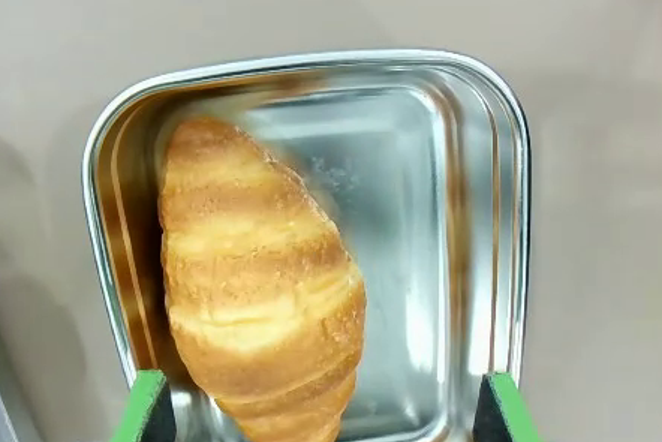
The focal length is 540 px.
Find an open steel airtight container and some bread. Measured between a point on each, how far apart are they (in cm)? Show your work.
Open steel airtight container: at (505, 176), depth ≈ 15.6 cm
Bread: at (259, 288), depth ≈ 16.4 cm
Difference in the image plane ≈ 8.2 cm
Depth difference = 16.4 - 15.6 = 0.8 cm
Straight-line distance = sqrt(difference in the image plane^2 + depth difference^2) = sqrt(8.2^2 + 0.8^2) = 8.2 cm
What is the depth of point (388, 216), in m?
0.207
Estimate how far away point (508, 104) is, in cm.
14.2
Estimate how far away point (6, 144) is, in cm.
19.2
